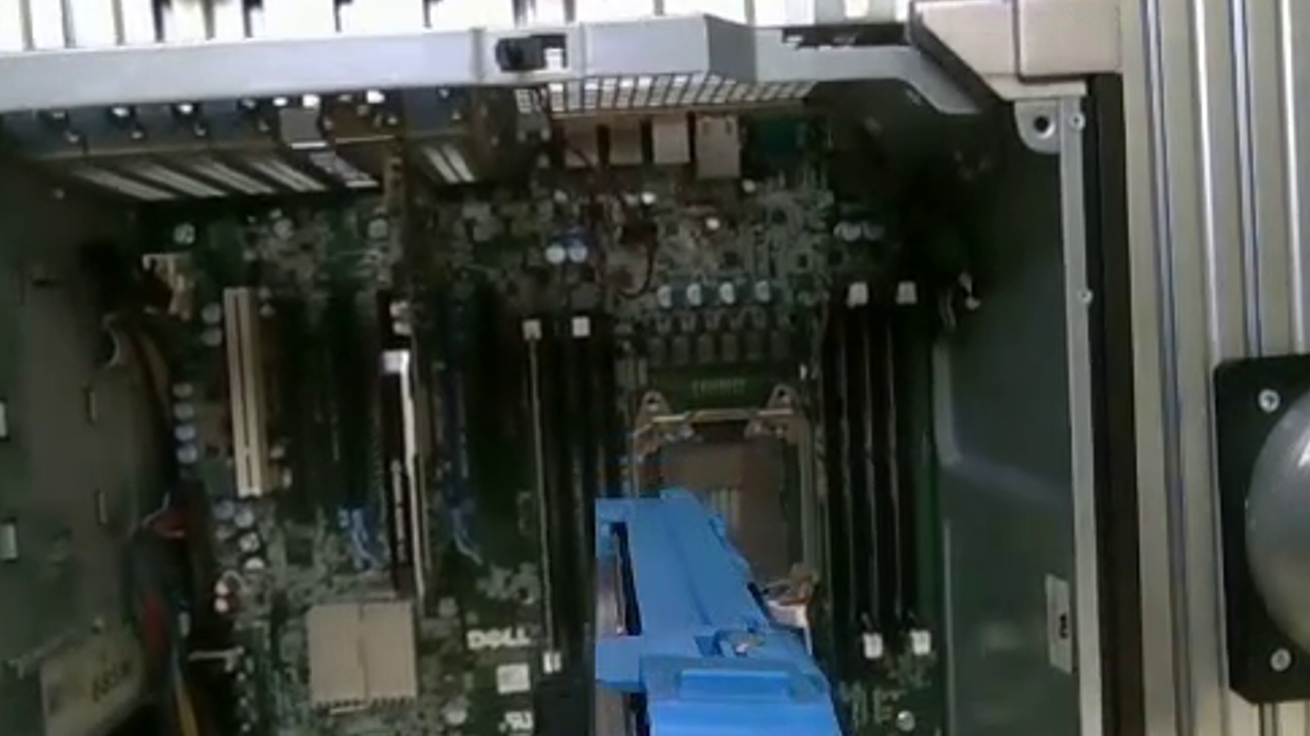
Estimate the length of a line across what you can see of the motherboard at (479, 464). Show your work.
Real span ≈ 31.1 cm
Edge pixels: (197, 486), (923, 431)
Span in the image = √((923 - 197)² + (486 - 431)²) = 728 px
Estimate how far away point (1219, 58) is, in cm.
47.7
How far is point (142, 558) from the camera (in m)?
0.402
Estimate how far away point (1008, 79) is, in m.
0.308
